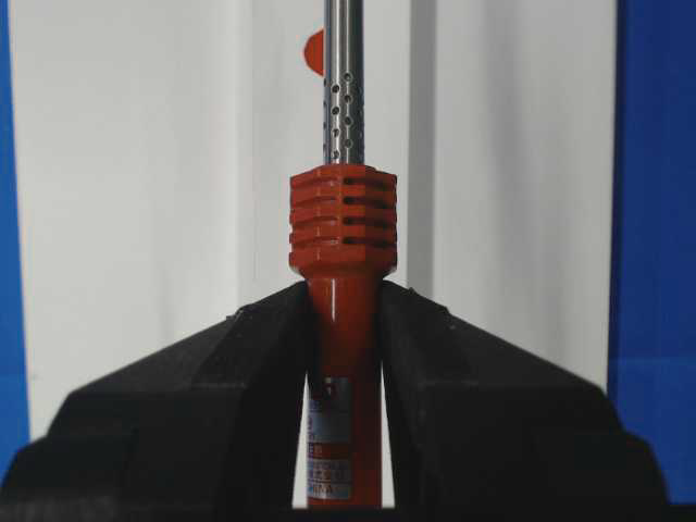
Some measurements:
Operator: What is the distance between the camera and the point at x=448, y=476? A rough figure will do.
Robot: 7 centimeters
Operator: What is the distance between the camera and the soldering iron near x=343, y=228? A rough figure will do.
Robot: 15 centimeters
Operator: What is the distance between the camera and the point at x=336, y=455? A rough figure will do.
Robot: 15 centimeters
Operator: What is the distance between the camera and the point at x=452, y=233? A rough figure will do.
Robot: 27 centimeters
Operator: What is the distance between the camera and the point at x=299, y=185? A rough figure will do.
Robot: 15 centimeters
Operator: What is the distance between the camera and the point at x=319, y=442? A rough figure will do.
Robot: 15 centimeters
